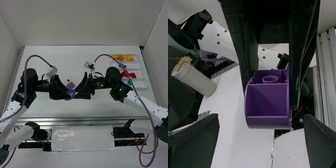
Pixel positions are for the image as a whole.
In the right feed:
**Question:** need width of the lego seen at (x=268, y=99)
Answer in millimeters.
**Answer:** around 33 millimeters

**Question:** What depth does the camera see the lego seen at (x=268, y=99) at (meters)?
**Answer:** around 0.148 meters

